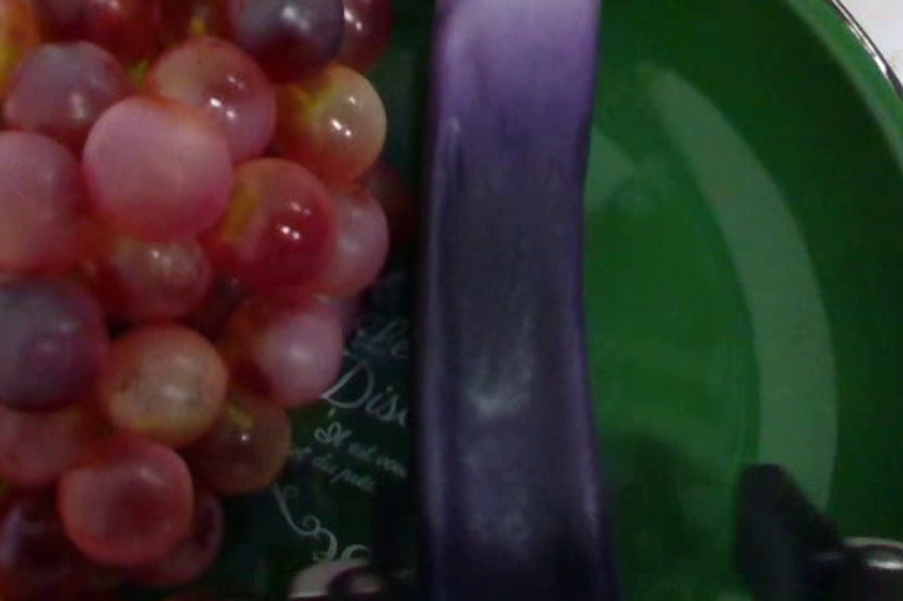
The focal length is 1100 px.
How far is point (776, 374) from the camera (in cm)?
22.7
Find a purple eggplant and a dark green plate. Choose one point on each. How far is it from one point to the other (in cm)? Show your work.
Purple eggplant: pixel (512, 326), depth ≈ 19.2 cm
Dark green plate: pixel (765, 290), depth ≈ 22.7 cm
Difference in the image plane ≈ 5.6 cm
Depth difference = 22.7 - 19.2 = 3.5 cm
Distance = √(difference in the image plane² + depth difference²) = √(5.6² + 3.5²) = 6.6 cm
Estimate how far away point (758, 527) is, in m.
0.173
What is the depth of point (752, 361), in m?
0.229
